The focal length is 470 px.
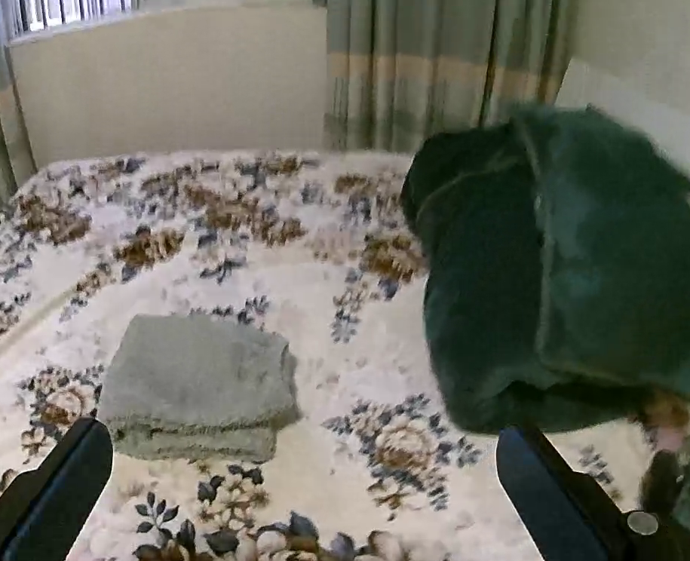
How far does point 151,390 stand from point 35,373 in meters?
0.293

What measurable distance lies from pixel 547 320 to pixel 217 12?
1.437m

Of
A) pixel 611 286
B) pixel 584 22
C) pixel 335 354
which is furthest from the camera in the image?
pixel 584 22

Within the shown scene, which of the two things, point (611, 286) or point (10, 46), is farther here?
point (10, 46)

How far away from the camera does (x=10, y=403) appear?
2.125 feet

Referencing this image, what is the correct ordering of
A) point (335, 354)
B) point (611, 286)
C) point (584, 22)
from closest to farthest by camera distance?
point (611, 286), point (335, 354), point (584, 22)

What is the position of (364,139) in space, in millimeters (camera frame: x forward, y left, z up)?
(1631, -76, 513)

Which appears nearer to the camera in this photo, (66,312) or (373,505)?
(373,505)

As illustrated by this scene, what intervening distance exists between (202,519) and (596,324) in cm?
60.9

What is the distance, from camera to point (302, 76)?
153.6 cm

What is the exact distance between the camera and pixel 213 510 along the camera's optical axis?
0.575 meters

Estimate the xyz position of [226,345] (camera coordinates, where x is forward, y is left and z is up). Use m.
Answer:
(0.733, 0.192, -0.107)

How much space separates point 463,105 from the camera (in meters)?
1.575

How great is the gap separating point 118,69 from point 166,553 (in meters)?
1.605

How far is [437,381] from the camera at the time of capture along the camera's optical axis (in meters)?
0.778

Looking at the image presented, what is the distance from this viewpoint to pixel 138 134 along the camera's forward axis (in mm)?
1608

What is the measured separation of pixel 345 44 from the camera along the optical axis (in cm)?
140.8

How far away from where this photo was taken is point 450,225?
829 mm

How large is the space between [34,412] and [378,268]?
0.757 meters

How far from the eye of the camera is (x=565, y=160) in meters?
0.758

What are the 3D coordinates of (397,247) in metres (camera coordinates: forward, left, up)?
(1.085, -0.125, 0.077)

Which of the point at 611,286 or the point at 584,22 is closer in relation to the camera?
the point at 611,286

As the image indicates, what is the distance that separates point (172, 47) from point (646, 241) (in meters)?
1.553
